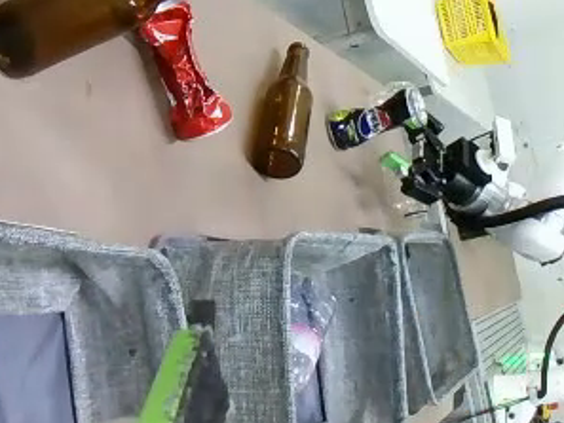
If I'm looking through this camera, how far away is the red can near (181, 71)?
57.2 cm
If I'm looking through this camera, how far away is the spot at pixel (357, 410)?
73.6 cm
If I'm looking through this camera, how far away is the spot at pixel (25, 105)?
45.2 cm
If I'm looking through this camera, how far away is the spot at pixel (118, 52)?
55.4 cm
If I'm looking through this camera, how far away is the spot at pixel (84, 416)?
43.0 cm
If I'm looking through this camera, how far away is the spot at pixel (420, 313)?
104.9 cm
